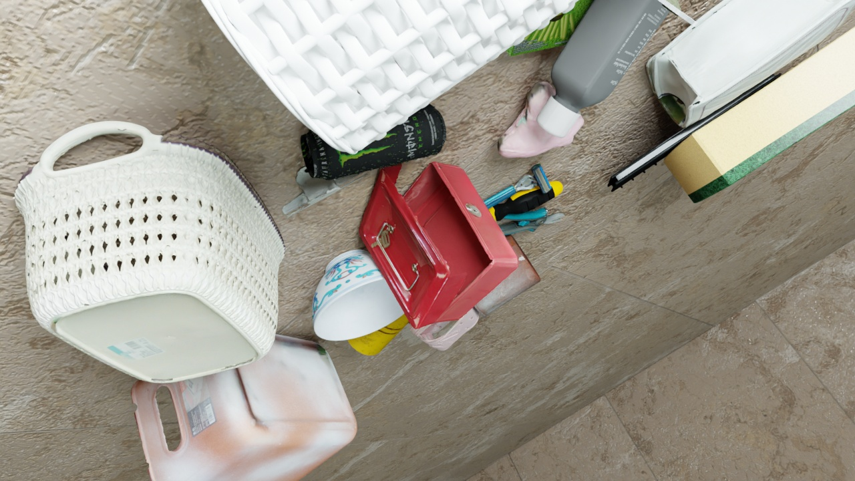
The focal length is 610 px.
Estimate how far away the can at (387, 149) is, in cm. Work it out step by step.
Endpoints: (303, 159), (446, 127)
Actual span ≈ 14.2 cm
Apparent span = √((446 − 303)² + (159 − 127)²) = 147 px
Depth = focal length × actual span / apparent span = 610 × 14.2 / 147 = 58.9 cm
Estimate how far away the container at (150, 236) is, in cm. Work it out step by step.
Endpoints: (25, 251), (284, 251)
Actual span ≈ 23.2 cm
Apparent span = 284 − 25 = 259 px
Depth = focal length × actual span / apparent span = 610 × 23.2 / 259 = 54.6 cm
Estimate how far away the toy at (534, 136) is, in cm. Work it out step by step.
Endpoints: (552, 85), (506, 157)
Actual span ≈ 9.8 cm
Apparent span = √((552 − 506)² + (157 − 85)²) = 85 px
Depth = focal length × actual span / apparent span = 610 × 9.8 / 85 = 70.3 cm
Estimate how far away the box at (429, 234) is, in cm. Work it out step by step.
Endpoints: (381, 169), (467, 312)
Actual span ≈ 19.3 cm
Apparent span = √((467 − 381)² + (312 − 169)²) = 167 px
Depth = focal length × actual span / apparent span = 610 × 19.3 / 167 = 70.5 cm
